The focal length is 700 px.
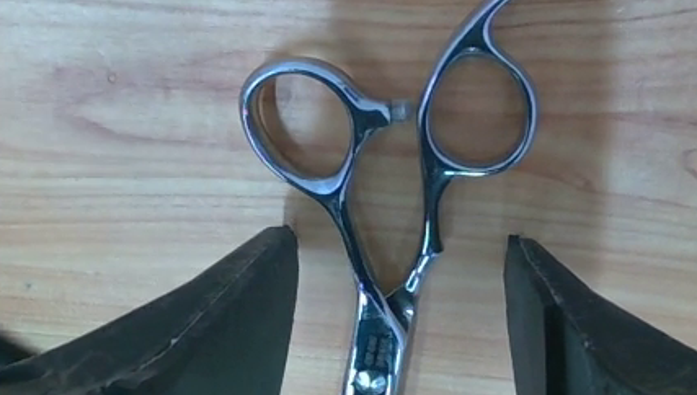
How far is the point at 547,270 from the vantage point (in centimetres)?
11.5

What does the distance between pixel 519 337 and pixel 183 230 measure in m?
0.08

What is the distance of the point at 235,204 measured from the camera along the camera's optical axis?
155mm

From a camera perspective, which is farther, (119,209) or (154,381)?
(119,209)

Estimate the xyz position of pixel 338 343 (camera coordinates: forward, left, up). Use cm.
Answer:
(16.8, 0.2, -3.4)

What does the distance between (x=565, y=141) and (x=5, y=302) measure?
0.14 meters

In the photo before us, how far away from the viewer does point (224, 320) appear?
0.10 metres

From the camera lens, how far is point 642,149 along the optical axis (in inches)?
5.22

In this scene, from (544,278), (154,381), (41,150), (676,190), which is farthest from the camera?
(41,150)

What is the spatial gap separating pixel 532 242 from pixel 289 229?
52 mm

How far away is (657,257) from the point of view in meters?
0.14

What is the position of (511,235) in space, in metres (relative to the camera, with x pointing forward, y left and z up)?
(0.141, -0.034, -0.008)

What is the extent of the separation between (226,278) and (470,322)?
0.07 meters

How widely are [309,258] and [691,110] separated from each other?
0.09m

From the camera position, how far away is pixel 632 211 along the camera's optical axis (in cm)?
13.9

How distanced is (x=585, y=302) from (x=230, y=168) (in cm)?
8.1

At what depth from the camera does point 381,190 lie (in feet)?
0.48

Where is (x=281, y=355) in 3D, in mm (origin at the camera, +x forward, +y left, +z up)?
(136, 12, -30)

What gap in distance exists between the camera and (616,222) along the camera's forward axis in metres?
0.14

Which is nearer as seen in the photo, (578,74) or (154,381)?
(154,381)

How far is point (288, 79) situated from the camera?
139 millimetres

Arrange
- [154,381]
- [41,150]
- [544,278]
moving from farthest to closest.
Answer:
[41,150]
[544,278]
[154,381]

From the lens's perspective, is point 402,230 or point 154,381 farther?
point 402,230
